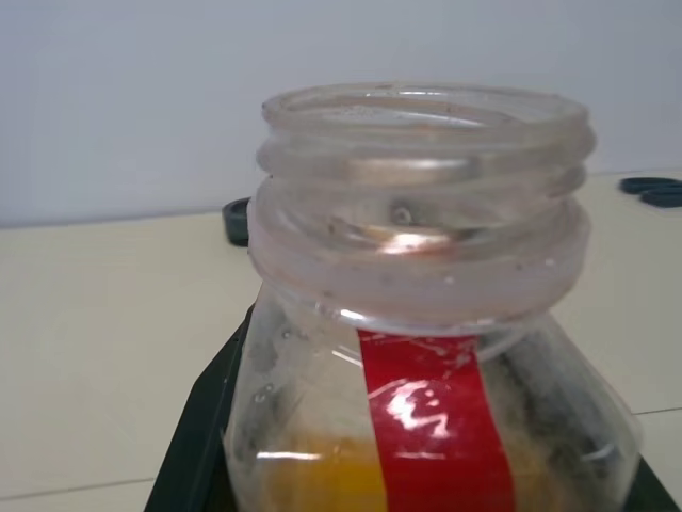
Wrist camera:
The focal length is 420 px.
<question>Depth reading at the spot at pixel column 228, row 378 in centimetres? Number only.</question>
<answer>7.1</answer>
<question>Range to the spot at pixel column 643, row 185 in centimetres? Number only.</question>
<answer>52.0</answer>
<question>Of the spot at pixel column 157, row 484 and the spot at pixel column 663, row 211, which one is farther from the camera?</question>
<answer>spot at pixel column 663, row 211</answer>
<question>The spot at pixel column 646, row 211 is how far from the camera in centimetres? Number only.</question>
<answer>48.9</answer>
